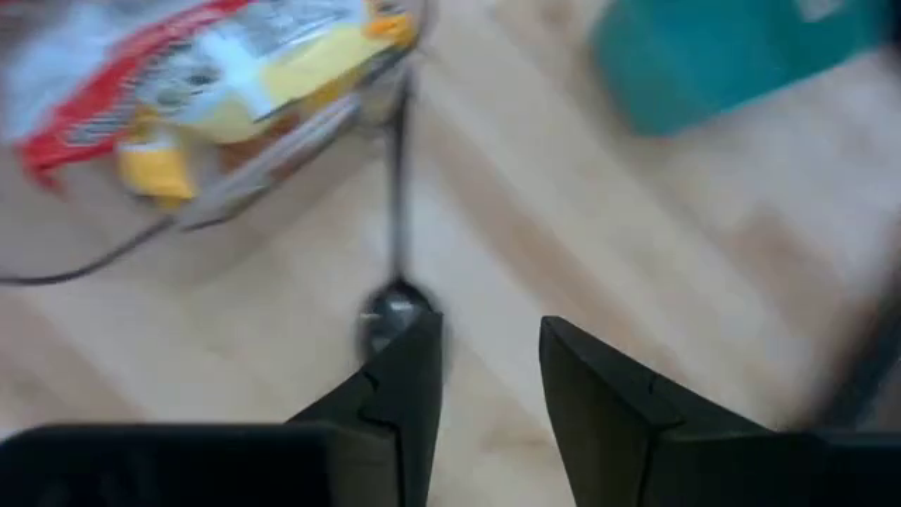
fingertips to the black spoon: 13.1 cm
